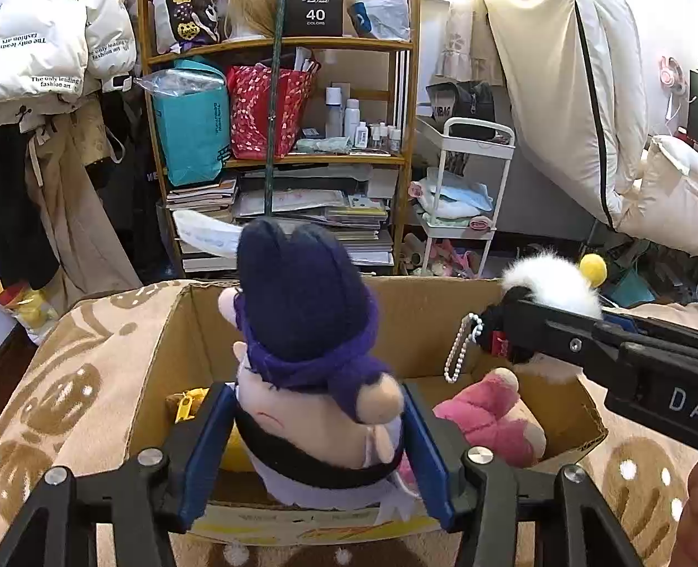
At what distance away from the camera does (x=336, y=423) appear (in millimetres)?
83

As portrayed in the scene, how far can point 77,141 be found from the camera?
2.031 ft

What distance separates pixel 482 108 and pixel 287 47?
481 millimetres

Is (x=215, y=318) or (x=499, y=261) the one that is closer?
(x=215, y=318)

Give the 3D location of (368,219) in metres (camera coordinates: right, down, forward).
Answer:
(0.059, -0.188, 0.993)

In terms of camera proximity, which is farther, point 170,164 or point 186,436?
point 170,164

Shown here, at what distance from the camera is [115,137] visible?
75.3 cm

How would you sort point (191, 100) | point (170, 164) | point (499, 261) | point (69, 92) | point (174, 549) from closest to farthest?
point (174, 549) → point (69, 92) → point (191, 100) → point (170, 164) → point (499, 261)

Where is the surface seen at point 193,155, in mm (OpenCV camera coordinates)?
(-380, -326, 749)

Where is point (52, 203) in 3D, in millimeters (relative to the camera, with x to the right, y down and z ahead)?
(-751, -224, 614)

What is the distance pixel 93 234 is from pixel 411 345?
89.8 centimetres

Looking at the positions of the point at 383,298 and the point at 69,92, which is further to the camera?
the point at 69,92

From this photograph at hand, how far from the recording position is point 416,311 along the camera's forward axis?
249mm

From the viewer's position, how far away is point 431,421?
0.290 feet

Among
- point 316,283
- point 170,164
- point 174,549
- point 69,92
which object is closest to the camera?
point 316,283

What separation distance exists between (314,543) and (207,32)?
3.240 ft

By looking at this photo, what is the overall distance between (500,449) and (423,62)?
113.1cm

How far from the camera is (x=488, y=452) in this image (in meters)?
0.07

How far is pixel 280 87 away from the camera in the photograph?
718 millimetres

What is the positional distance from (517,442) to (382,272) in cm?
94.5

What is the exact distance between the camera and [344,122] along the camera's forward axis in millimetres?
899

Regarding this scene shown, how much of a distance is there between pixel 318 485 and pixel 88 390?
11.82 inches

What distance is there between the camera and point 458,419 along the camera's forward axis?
0.17 meters
